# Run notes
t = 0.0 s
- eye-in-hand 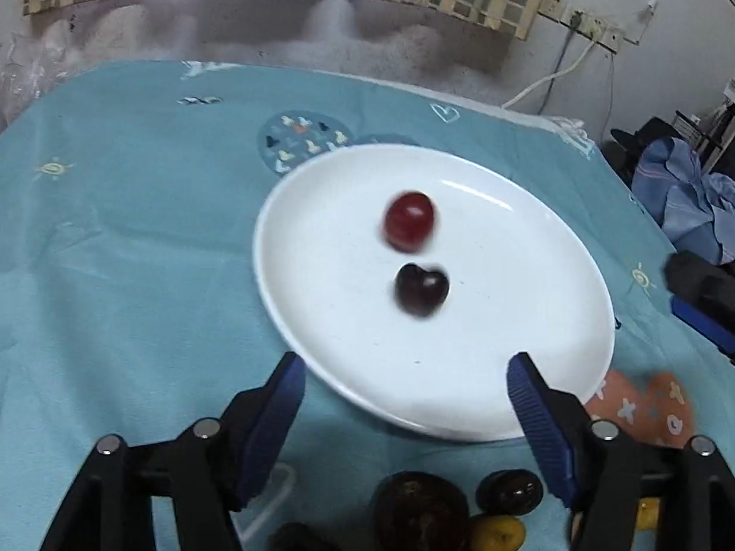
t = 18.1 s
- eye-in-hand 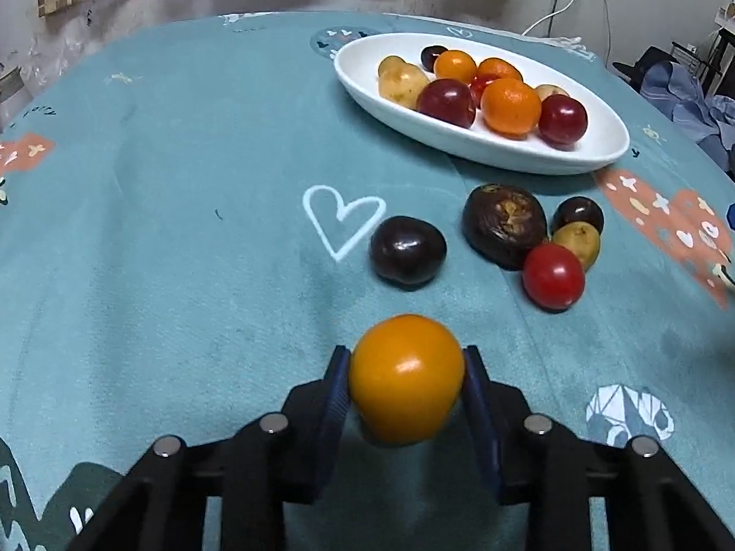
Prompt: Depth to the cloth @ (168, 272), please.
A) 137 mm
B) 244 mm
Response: A

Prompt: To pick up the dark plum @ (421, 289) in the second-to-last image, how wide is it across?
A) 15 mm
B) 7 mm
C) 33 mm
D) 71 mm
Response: C

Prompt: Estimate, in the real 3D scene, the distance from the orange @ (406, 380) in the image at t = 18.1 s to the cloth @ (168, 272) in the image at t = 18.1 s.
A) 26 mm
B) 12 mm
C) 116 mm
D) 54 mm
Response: C

